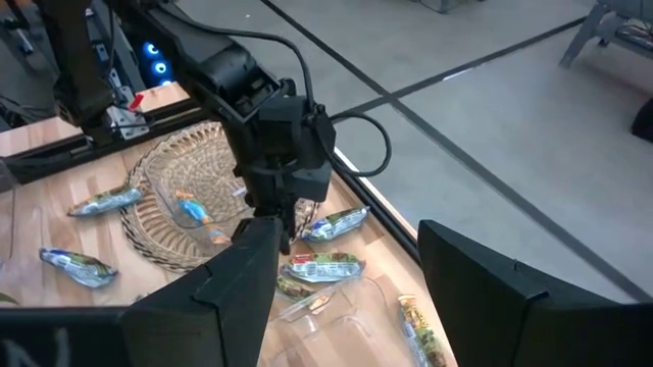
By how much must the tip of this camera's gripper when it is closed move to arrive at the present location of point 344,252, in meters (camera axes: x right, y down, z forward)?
(0.023, 0.099, 0.442)

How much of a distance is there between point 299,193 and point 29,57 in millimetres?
2964

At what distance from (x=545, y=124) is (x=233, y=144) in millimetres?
2349

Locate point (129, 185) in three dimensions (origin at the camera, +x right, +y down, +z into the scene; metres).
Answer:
(-0.356, 0.008, 0.605)

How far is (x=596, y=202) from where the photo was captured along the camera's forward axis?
172.9cm

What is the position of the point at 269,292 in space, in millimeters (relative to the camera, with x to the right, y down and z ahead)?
(-15, 31, 93)

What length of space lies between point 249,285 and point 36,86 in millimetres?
2902

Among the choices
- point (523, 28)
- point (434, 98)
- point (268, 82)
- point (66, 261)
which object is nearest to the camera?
point (268, 82)

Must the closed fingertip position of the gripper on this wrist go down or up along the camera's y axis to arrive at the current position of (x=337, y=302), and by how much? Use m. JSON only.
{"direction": "down", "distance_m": 0.163}

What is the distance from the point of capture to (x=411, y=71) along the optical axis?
8.283 feet

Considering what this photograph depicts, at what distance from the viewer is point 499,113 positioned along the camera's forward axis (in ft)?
7.257

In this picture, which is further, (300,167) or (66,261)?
(66,261)

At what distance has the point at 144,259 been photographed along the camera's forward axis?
1.758 feet

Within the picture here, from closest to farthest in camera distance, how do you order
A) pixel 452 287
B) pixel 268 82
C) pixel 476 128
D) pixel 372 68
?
pixel 452 287 → pixel 268 82 → pixel 476 128 → pixel 372 68

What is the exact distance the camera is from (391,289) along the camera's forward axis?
514 mm

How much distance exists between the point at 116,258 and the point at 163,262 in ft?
0.264

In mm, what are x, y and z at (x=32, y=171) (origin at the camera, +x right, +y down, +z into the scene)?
(-553, -17, 625)

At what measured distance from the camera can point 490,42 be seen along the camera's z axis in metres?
2.867

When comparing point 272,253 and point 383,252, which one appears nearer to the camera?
point 272,253

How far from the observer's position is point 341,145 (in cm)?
194.5

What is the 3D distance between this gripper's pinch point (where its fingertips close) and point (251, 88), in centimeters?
30.4

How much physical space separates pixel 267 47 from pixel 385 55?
952 millimetres

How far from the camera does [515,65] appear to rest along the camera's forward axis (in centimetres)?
261.2

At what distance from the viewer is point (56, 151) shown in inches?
26.07

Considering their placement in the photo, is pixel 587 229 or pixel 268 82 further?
pixel 587 229

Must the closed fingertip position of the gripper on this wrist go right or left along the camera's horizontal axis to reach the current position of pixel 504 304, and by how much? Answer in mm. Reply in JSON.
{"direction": "right", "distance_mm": 25}

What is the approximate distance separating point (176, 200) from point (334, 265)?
314 mm
